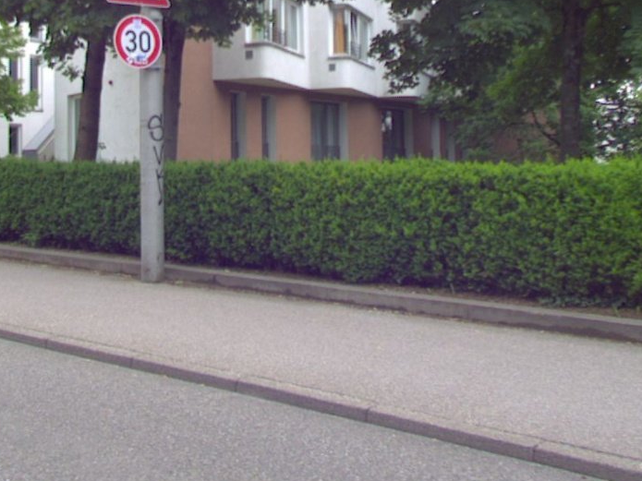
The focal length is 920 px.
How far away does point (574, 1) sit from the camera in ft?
58.4

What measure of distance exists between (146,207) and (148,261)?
728mm

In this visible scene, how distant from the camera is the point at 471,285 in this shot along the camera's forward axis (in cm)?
917

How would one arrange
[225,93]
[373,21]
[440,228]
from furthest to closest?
[373,21] → [225,93] → [440,228]

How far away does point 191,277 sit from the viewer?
1043 cm

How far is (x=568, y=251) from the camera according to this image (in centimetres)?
836

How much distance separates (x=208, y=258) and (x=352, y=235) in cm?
222

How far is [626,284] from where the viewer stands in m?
8.36

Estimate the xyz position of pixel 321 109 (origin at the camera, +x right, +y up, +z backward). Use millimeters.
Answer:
(-10, 4432, -32123)

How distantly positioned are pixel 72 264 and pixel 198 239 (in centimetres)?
173

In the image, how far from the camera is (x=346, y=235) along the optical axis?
9651 millimetres

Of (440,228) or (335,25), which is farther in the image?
(335,25)

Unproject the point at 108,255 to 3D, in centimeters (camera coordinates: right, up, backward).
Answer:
(-282, -20, -1207)

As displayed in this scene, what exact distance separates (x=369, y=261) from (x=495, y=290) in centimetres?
126

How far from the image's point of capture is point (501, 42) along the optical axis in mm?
13139

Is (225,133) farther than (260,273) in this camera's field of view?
Yes

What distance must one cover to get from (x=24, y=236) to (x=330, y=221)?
5596 millimetres

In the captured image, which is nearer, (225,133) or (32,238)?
(32,238)

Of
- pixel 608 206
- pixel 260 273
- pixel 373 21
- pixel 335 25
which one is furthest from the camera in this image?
pixel 373 21

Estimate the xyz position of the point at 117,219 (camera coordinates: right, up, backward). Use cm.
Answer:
(-261, 25, -1164)

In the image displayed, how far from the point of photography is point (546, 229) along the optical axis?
8.59 meters

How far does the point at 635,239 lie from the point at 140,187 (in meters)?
5.81

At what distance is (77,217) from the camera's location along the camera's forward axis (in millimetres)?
11995
